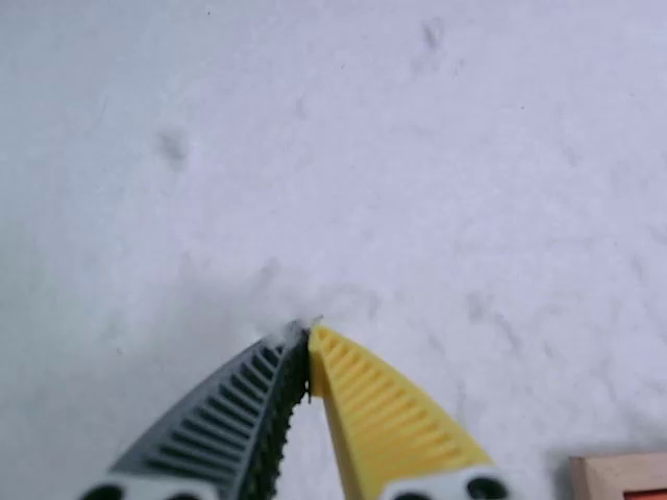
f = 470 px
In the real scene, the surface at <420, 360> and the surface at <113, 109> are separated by 148 mm, point to point.
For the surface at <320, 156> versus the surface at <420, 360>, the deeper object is the surface at <320, 156>.
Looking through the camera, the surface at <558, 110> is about 191 mm away.
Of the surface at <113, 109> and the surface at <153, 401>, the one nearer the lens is the surface at <153, 401>.
